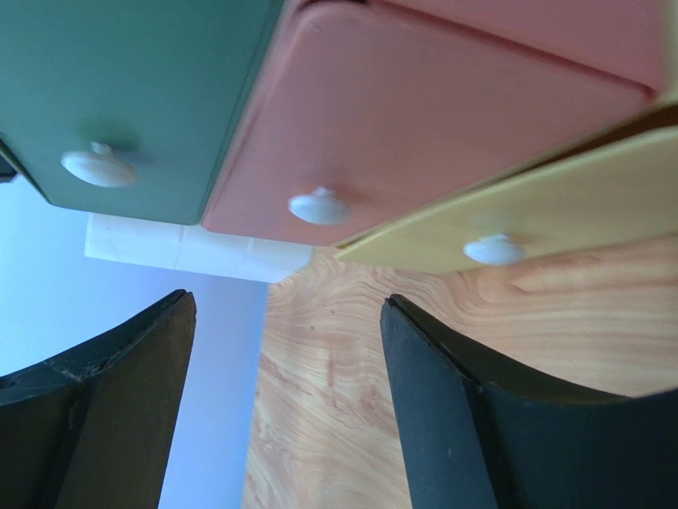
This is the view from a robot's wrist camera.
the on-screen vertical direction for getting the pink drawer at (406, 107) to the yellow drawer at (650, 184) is down
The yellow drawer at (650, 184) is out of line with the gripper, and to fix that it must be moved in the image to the left.
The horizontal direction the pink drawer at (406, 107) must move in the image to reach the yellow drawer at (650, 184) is right.
